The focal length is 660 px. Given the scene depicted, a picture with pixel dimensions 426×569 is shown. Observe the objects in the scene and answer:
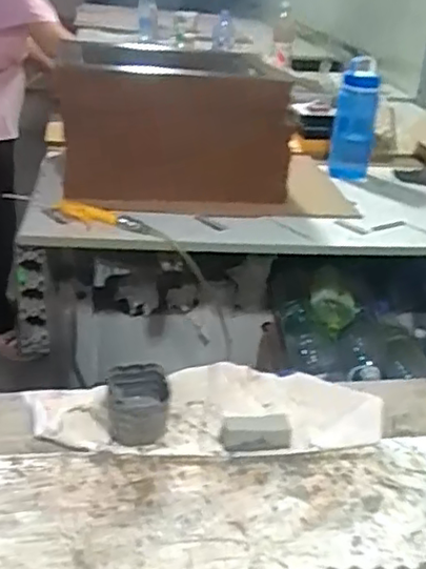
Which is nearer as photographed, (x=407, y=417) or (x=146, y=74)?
(x=407, y=417)

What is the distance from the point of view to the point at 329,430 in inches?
28.55

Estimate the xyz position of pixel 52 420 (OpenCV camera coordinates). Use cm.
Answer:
(-16.7, 14.1, 70.2)

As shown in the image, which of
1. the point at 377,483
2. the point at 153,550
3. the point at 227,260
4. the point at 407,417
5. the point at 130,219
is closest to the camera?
the point at 153,550

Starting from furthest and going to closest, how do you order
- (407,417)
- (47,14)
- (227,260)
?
(47,14) > (227,260) > (407,417)

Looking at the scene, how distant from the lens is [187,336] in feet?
6.05

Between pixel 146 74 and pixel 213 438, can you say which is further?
pixel 146 74

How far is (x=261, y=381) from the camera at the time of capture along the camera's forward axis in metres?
0.81

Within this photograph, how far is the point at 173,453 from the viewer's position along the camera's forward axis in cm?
69.4

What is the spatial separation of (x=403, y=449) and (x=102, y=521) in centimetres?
32.9

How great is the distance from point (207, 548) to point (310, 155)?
4.623 feet

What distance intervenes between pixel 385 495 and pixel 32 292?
95.3 centimetres

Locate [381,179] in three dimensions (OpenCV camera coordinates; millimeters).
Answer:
(472, -295, 1834)

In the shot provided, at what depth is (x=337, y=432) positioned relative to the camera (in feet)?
2.35

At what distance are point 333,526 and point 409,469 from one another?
0.12m

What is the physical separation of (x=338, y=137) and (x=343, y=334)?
543 mm

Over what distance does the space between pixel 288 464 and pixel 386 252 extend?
0.84 meters

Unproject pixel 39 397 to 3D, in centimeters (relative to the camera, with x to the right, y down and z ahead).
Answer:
(-19.7, 12.9, 77.2)

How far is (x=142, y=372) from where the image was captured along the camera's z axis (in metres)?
0.71

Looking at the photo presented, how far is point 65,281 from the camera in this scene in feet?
5.54

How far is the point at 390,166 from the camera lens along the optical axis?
1.85 metres

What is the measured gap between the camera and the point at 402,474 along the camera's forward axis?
26.91 inches

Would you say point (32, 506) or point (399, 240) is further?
point (399, 240)
